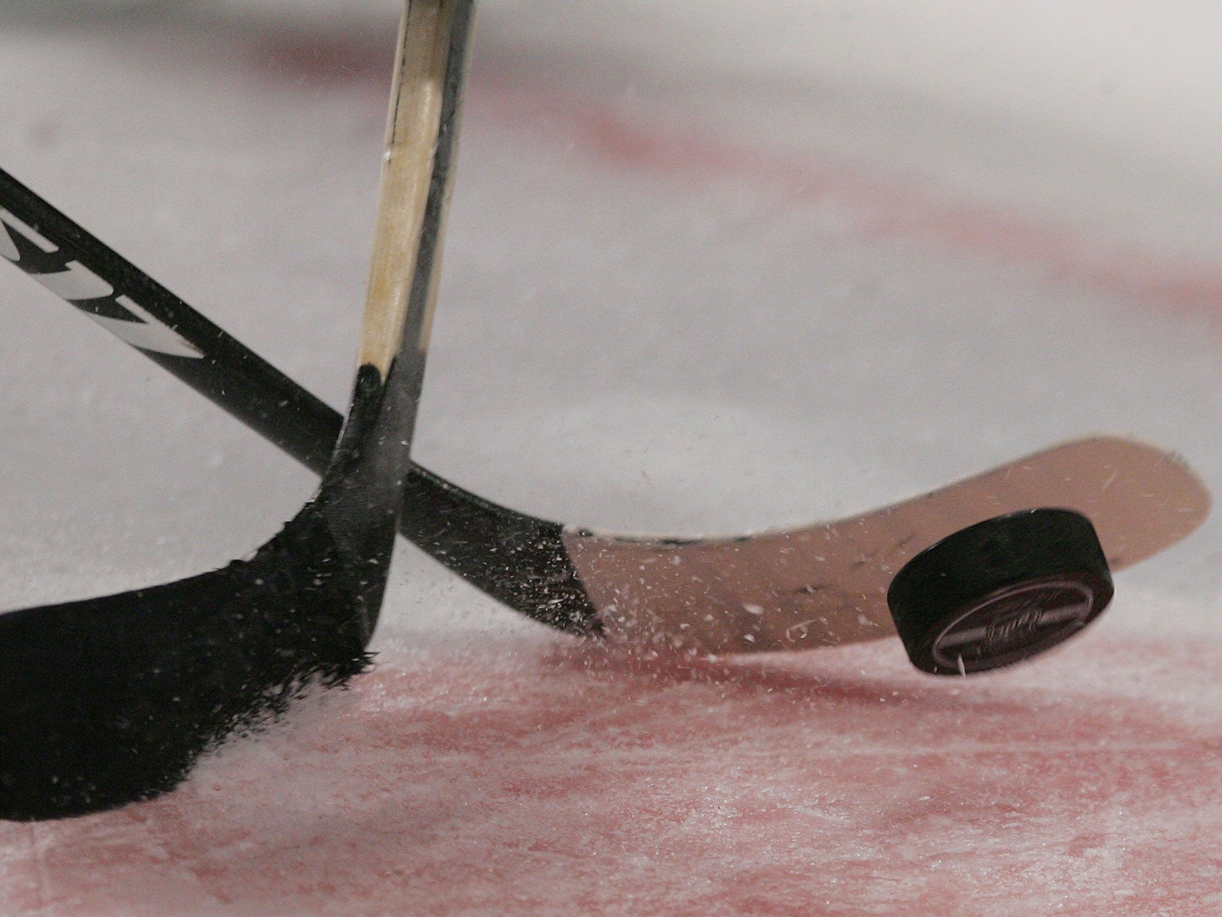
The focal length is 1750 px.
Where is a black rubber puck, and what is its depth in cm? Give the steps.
Pixel: (1000, 592)
Edges: (897, 628), (1102, 550)
Apparent size = sqrt((1102 - 897)^2 + (628 - 550)^2) = 219 px
Actual size ≈ 7.3 cm
Depth = focal length * actual size / apparent size = 1750 * 7.3 / 219 = 58.3 cm
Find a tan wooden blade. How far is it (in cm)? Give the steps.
Pixel: (869, 554)
Edges: (600, 613), (1197, 480)
Apparent size = sqrt((1197 - 600)^2 + (613 - 480)^2) = 612 px
Actual size ≈ 23.0 cm
Depth = focal length * actual size / apparent size = 1750 * 23.0 / 612 = 65.8 cm
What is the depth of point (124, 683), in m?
0.49
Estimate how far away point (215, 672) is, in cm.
51.3
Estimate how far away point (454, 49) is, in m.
0.69
